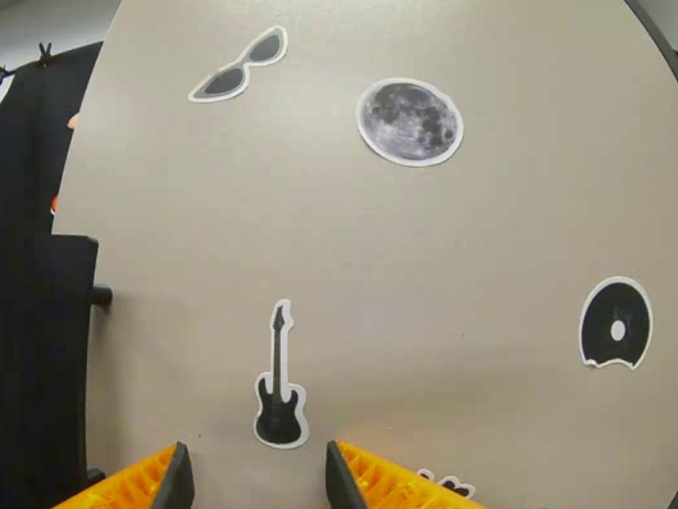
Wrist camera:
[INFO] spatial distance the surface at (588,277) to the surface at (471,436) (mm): 76
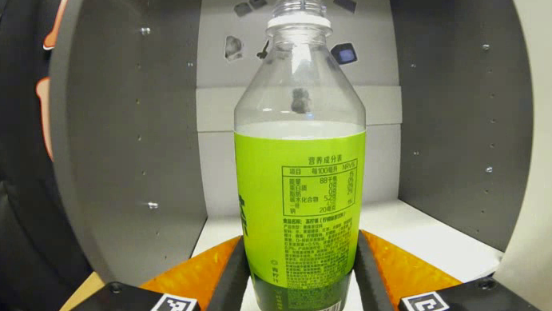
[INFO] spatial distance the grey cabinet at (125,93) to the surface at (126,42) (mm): 46
